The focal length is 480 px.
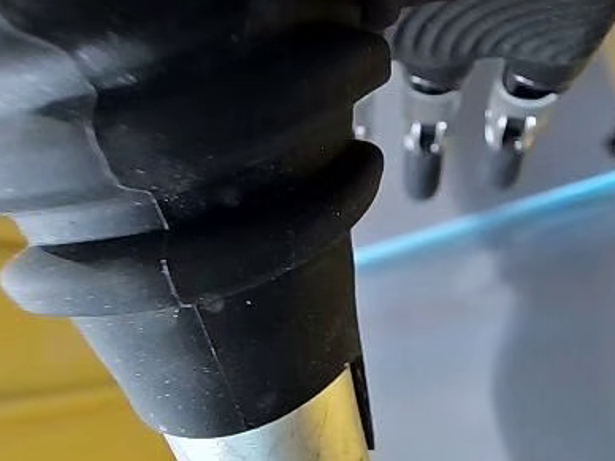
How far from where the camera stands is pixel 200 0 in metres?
0.05

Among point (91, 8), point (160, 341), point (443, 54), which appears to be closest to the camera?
point (91, 8)

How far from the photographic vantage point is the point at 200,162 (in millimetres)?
57

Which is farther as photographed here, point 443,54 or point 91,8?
point 443,54

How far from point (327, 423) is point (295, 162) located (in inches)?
1.97

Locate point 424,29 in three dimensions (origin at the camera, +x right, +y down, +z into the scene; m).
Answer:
(0.023, -0.040, 0.096)

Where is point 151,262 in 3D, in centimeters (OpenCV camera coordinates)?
(-1.9, 0.4, 6.3)

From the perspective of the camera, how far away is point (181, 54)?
0.05 m

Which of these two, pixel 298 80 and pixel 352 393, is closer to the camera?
pixel 298 80

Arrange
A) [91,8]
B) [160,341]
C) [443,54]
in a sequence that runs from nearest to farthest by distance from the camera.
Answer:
[91,8], [160,341], [443,54]

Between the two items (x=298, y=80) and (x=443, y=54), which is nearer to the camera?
(x=298, y=80)

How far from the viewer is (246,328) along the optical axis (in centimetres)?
7.2

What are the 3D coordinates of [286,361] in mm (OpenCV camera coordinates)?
(-3, 21, 77)

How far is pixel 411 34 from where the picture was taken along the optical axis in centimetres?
9.8

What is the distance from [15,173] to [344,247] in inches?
1.74

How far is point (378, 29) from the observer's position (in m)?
0.07

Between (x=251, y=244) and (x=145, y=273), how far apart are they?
0.01 m

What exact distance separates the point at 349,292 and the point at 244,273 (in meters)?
0.03

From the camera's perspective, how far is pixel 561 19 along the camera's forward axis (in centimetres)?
9.1

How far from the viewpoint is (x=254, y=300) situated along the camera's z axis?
0.07 m

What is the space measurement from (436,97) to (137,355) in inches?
4.90

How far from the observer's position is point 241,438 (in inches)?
3.24
